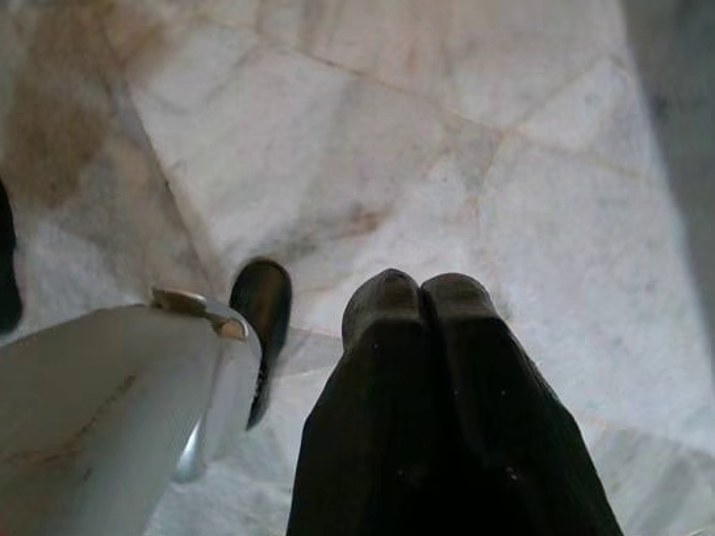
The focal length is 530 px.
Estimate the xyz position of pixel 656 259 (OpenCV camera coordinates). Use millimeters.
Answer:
(363, -11, 636)

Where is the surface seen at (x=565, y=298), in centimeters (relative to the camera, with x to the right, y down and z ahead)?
(25.3, 3.7, 64.1)

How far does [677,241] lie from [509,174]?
0.733ft

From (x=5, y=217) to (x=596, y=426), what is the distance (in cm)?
74.8

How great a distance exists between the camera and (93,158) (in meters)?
0.62

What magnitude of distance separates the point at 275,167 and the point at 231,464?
36.1 centimetres

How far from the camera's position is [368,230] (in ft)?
2.07

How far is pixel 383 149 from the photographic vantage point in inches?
24.40

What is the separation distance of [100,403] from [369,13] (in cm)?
56.5

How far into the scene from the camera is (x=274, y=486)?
665mm

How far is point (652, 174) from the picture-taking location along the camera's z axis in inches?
24.49

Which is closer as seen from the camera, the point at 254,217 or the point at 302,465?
the point at 302,465

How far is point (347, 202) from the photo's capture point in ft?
2.06

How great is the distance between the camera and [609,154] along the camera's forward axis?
62.2 cm

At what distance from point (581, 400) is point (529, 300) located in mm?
150

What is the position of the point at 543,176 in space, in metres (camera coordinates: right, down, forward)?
(0.221, -0.108, 0.623)

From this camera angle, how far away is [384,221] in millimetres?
630

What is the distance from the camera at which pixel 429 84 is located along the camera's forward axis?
2.004 ft

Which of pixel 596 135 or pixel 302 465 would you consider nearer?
pixel 302 465

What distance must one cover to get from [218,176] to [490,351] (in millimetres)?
593
